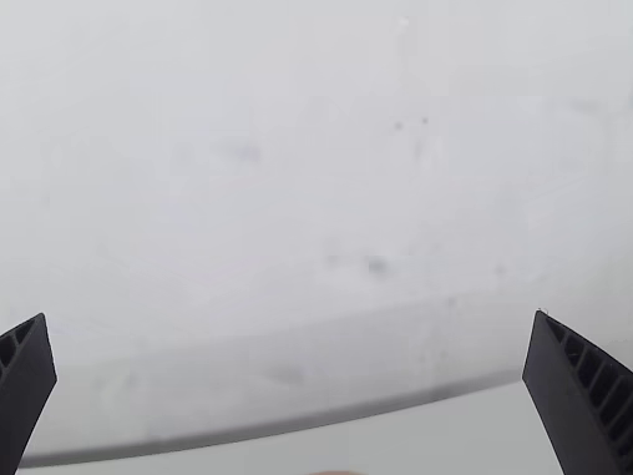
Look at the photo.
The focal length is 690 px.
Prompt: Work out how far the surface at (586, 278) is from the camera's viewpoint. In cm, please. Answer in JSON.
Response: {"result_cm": 86.1}

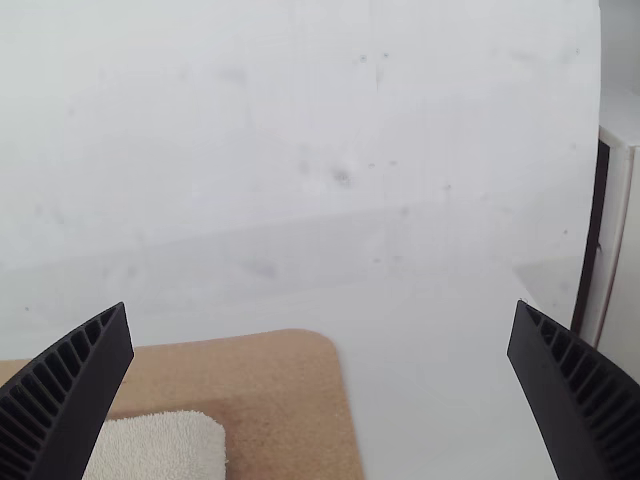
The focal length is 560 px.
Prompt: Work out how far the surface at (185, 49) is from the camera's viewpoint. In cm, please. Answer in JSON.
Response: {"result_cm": 64.3}

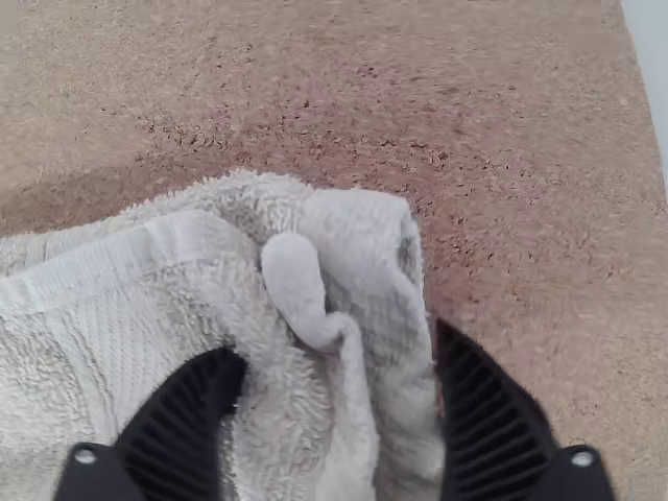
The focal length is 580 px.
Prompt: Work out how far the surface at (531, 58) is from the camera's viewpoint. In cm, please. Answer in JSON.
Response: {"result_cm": 13.1}

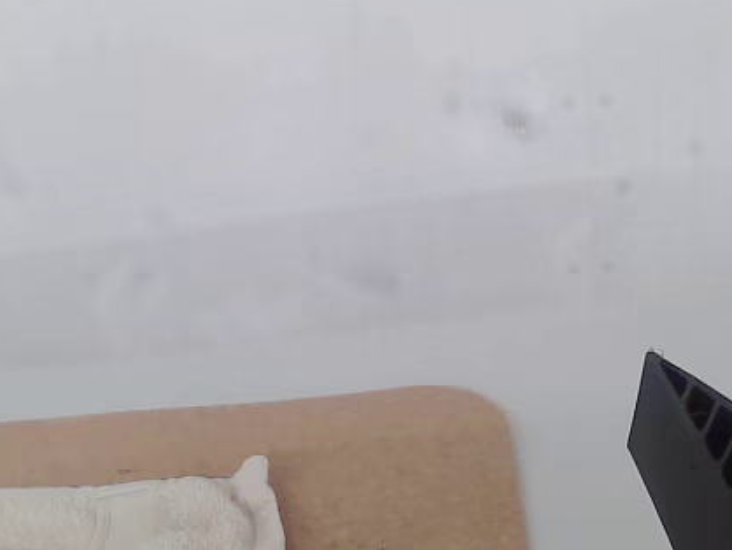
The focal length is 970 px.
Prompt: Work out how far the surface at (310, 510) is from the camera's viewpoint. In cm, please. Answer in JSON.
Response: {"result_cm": 39.9}

